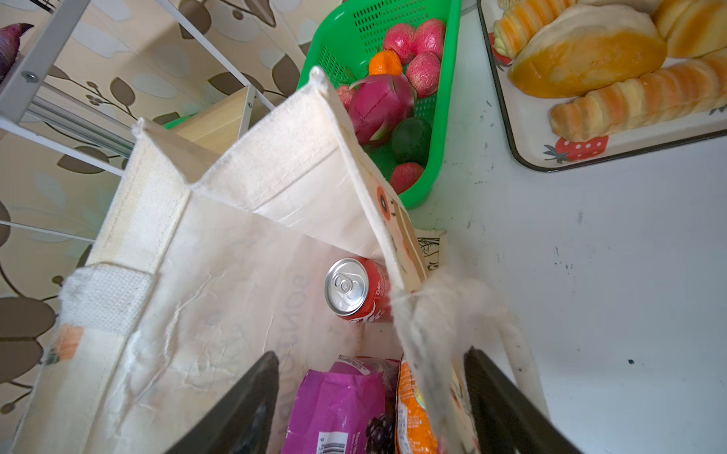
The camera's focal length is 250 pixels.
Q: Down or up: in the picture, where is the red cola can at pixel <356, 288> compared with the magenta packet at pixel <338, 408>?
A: Up.
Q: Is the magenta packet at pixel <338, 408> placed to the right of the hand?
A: No.
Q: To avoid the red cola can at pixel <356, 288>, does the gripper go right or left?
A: Right.
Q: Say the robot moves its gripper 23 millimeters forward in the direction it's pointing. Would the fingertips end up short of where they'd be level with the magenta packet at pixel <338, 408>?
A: Yes.
